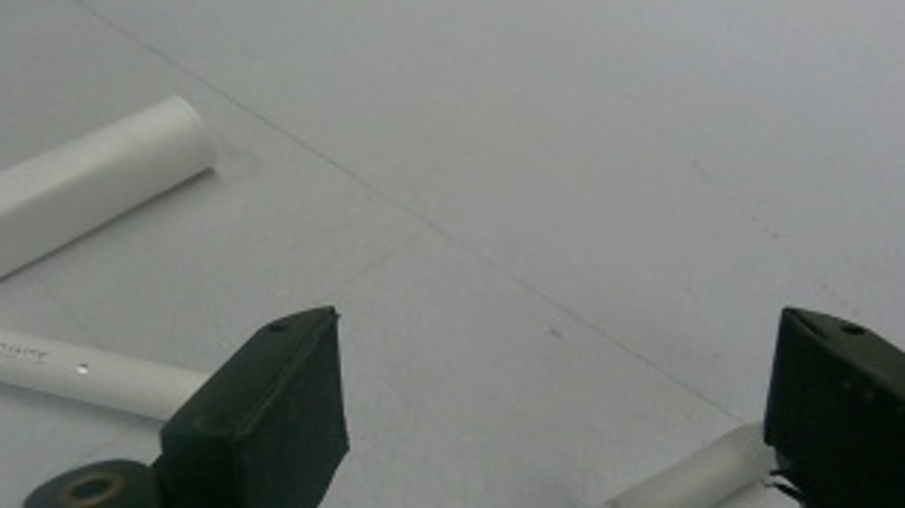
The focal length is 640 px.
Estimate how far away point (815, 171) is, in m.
0.226
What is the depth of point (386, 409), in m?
0.156
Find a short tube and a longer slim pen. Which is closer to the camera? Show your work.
Short tube: at (36, 201), depth: about 17.4 cm
Longer slim pen: at (36, 362), depth: about 14.5 cm
Depths: 14.5 < 17.4
Closer: longer slim pen
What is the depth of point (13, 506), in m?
0.136
